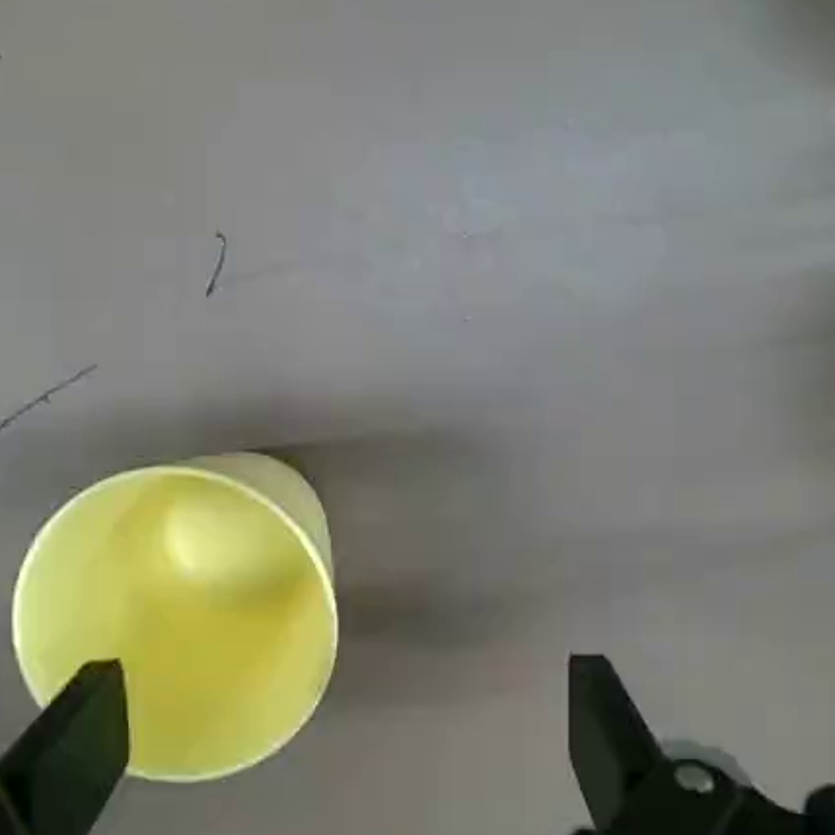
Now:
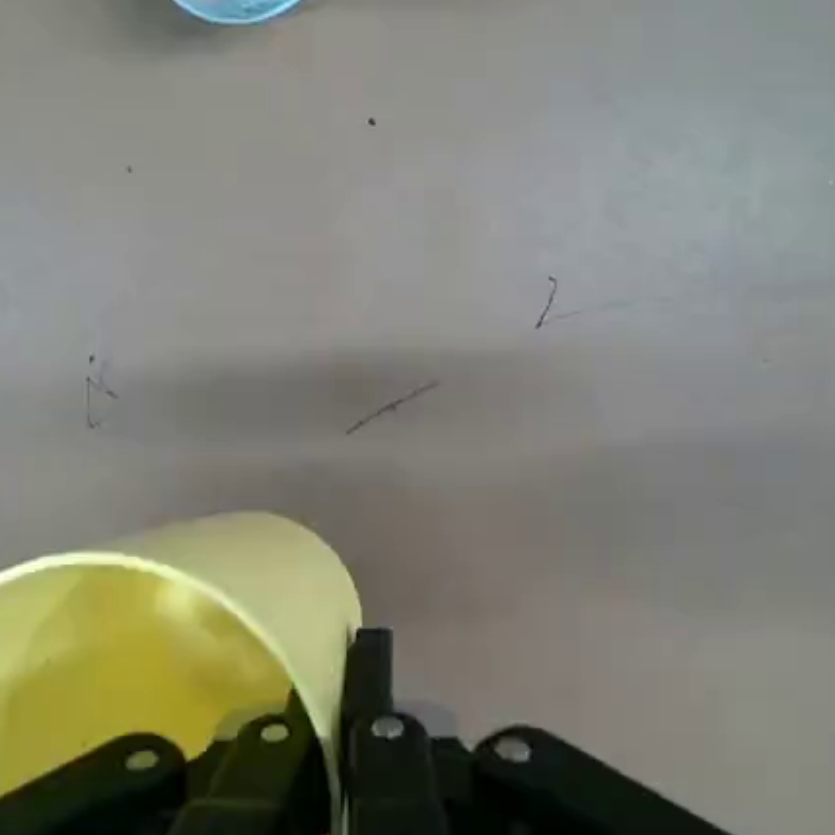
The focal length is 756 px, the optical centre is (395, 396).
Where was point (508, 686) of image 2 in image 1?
hidden
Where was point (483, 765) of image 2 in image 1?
on the gripper
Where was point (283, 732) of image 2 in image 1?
on the gripper
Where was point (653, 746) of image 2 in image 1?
[379, 774]
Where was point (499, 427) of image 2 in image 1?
[173, 411]
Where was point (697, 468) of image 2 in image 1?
[399, 445]
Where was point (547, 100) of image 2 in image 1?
[200, 29]
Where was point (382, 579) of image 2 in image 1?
hidden
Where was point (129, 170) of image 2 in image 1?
out of view
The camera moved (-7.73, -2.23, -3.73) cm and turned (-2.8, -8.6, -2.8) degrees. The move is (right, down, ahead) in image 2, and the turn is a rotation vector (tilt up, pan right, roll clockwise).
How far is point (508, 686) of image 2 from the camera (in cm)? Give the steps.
Same point in image 1: hidden, so can't triangulate
Depth ≈ 31.4 cm
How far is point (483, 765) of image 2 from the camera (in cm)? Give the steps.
Same point in image 1: it moves with the camera, so can't triangulate
Depth ≈ 10.1 cm
